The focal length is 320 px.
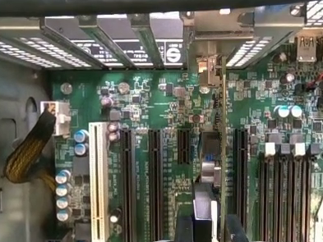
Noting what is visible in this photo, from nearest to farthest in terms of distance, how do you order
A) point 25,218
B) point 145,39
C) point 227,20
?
point 227,20 → point 145,39 → point 25,218

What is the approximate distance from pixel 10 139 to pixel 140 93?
9.1cm

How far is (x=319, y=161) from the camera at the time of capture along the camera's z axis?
9.04 inches

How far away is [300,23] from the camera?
0.405 feet

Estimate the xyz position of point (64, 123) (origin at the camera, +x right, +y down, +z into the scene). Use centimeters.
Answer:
(-6.7, 0.2, 23.0)

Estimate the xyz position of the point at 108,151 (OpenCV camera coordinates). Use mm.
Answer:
(-38, 22, 238)

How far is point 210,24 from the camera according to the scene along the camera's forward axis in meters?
0.13

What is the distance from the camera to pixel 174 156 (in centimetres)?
23.7

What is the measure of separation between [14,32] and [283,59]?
0.17 meters

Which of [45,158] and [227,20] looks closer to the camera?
[227,20]

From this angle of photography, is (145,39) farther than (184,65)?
No

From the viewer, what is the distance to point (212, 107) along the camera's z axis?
0.23 meters

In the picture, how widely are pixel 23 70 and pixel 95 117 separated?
0.184 feet

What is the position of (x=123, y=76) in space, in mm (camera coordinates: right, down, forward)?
(-27, -32, 240)

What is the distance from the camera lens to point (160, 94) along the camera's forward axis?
23.8 centimetres

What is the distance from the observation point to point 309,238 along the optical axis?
0.23m

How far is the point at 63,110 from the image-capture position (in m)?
0.23

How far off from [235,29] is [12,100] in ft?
0.47

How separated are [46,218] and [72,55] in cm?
12.9

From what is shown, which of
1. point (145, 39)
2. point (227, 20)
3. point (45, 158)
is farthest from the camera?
point (45, 158)

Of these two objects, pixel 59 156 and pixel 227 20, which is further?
pixel 59 156

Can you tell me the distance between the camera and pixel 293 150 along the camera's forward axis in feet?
0.71

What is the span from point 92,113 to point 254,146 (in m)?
0.12
